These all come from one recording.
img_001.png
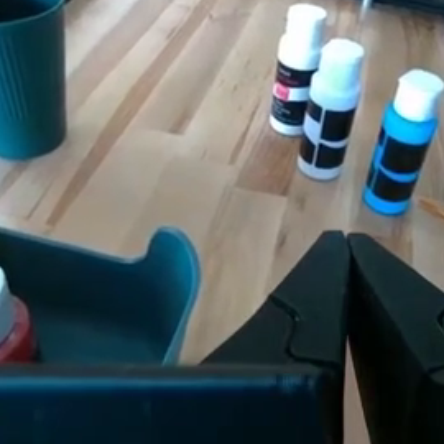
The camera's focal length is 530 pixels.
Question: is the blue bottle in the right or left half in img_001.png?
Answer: right

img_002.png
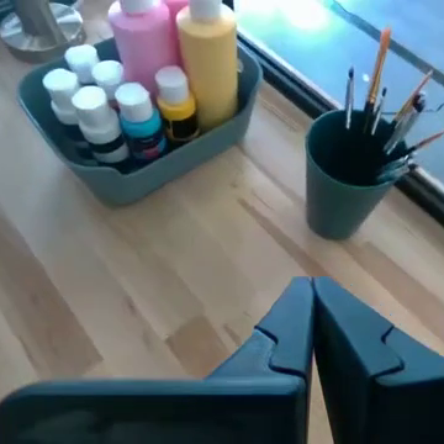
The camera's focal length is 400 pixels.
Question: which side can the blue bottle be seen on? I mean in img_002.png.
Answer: left

